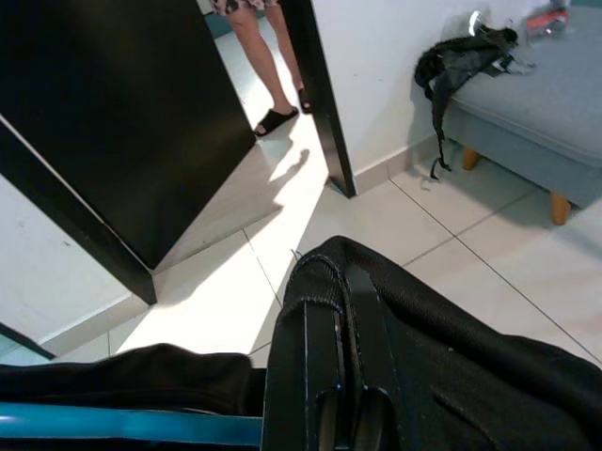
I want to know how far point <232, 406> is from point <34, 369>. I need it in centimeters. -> 7.5
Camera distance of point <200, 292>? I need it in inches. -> 48.4
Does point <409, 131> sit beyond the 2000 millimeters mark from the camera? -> no
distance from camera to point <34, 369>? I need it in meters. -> 0.142
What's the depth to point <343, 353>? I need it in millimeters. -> 74
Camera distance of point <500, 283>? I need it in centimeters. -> 96.6
